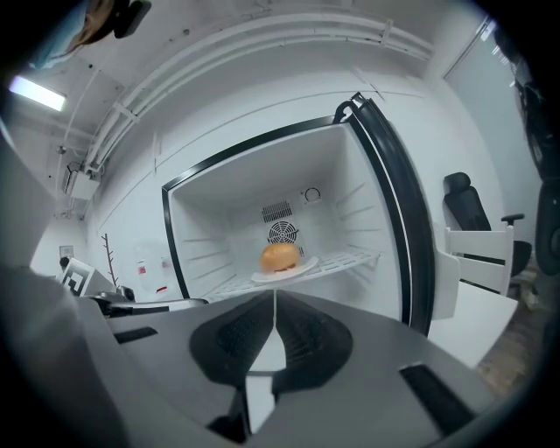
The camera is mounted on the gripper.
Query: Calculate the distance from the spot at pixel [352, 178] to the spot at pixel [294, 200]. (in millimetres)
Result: 195 millimetres
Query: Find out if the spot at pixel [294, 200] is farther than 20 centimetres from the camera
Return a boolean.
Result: true
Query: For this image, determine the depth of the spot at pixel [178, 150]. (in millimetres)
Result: 1043 millimetres
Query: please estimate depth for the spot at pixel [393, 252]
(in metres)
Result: 0.166 metres
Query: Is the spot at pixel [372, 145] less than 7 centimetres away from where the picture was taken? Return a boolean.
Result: false
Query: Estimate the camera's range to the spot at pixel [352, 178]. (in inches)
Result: 9.1 inches
